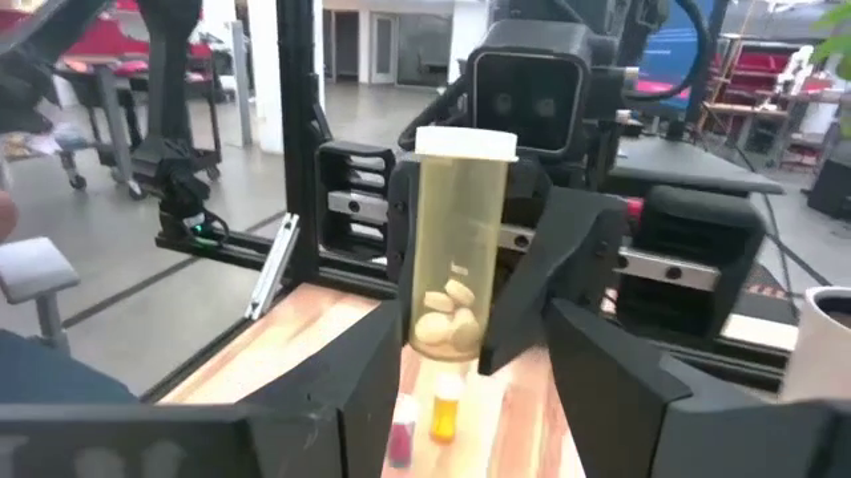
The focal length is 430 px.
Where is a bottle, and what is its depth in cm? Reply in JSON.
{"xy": [459, 252], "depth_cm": 11.2}
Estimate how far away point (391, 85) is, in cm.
514.1
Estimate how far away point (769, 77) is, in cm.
435.6
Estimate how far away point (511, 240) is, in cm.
18.9
